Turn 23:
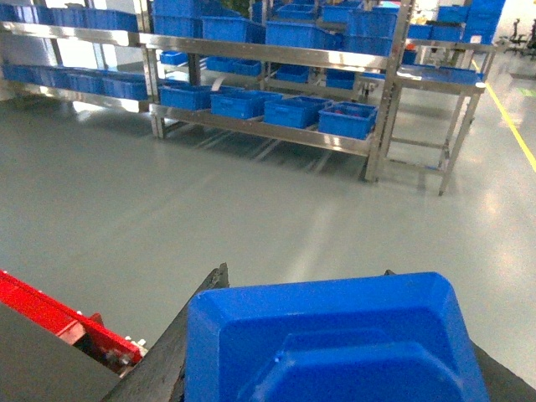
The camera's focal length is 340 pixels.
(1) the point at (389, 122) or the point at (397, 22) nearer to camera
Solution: the point at (397, 22)
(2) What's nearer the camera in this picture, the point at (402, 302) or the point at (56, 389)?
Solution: the point at (402, 302)
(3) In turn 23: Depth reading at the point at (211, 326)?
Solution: 2.4 in
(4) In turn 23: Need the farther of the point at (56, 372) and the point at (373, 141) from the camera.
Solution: the point at (373, 141)
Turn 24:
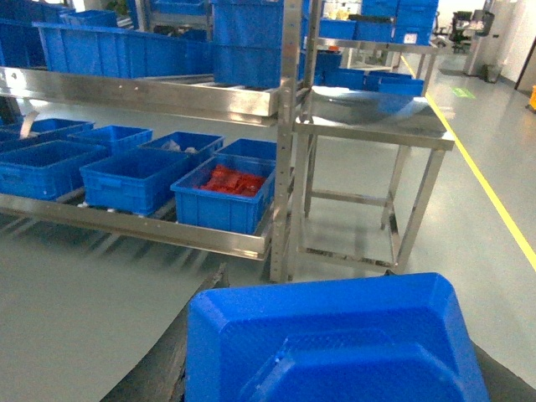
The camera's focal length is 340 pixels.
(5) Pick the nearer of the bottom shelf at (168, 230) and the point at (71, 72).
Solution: the point at (71, 72)
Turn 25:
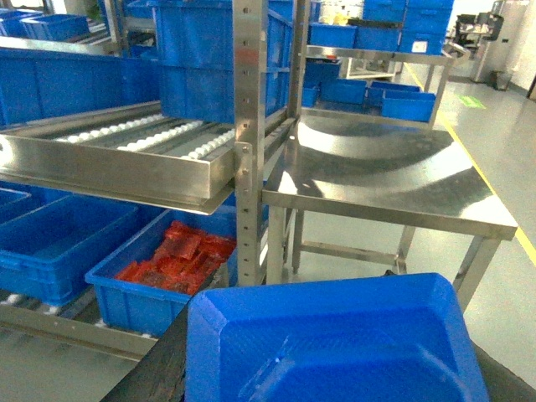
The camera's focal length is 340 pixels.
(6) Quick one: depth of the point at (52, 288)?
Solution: 38.6 in
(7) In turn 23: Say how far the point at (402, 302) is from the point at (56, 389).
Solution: 17.7 in
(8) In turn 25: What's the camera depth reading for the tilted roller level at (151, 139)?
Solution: 31.7 in
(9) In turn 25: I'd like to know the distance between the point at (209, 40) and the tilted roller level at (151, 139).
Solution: 14.3 in
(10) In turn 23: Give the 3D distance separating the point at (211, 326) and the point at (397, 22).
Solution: 95.5 in
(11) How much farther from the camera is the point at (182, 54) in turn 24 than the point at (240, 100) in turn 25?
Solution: 33.1 in
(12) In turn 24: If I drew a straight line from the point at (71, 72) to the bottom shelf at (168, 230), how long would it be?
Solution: 26.0 in
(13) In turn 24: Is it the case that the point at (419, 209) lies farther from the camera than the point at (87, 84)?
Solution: yes
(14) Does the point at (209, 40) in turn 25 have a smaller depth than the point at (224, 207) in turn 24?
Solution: yes
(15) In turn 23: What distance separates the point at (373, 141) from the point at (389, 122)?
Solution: 6.8 in
